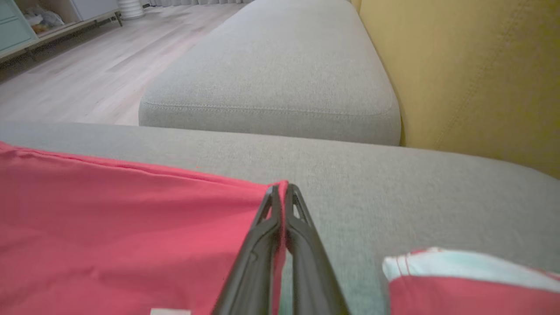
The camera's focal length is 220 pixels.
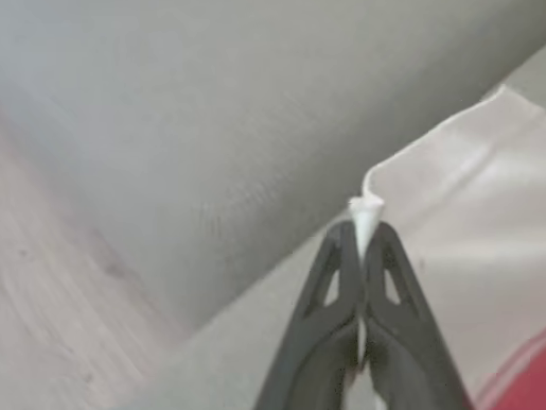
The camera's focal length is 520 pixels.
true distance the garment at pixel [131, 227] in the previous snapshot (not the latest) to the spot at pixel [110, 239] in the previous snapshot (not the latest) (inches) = 0.7
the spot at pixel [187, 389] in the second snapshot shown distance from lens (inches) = 11.1
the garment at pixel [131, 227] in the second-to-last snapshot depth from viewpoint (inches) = 6.5
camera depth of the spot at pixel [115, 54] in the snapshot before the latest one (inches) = 64.4
